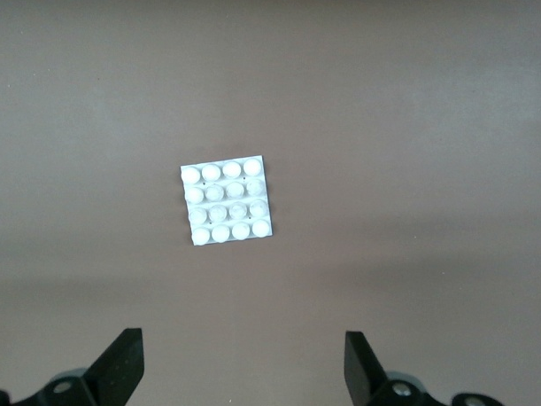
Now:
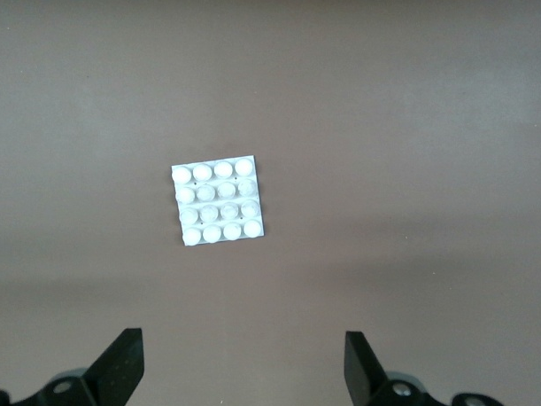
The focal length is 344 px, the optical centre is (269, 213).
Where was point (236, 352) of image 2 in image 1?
[245, 351]
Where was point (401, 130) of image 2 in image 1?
[410, 129]
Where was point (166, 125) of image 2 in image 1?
[175, 126]
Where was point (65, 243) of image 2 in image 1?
[76, 243]
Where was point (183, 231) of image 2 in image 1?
[192, 231]
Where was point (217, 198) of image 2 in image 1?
[226, 197]
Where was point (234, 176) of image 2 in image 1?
[242, 176]
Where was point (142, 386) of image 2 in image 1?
[151, 384]
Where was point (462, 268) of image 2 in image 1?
[472, 267]
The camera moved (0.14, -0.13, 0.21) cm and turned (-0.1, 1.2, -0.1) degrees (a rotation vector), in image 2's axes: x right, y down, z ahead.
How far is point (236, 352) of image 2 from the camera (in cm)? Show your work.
Match in image 1: (245, 351)
Lens distortion: small
Without the rotation = (245, 351) rotated by (0.1, -1.2, 0.1) degrees = (238, 350)
Shift in x = 238 - 236 = 2 px, too small to triangulate
Estimated depth ≈ 58.5 cm
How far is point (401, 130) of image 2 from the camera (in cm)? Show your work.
Match in image 1: (410, 129)
Lens distortion: small
Without the rotation = (410, 129) rotated by (0.1, -1.2, 0.1) degrees = (402, 129)
Shift in x = 402 - 401 = 1 px, too small to triangulate
Estimated depth ≈ 52.9 cm
